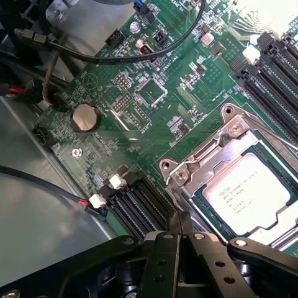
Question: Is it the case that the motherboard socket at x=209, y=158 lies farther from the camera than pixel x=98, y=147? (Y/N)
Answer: N

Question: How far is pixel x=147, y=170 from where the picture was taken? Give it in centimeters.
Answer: 17.4 cm

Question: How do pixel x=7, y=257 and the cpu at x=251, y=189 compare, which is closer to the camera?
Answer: pixel x=7, y=257

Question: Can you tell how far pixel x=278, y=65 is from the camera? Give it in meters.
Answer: 0.145 m

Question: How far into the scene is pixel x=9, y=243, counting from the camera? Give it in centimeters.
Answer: 11.8 cm

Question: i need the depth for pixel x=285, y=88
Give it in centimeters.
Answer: 14.6 cm

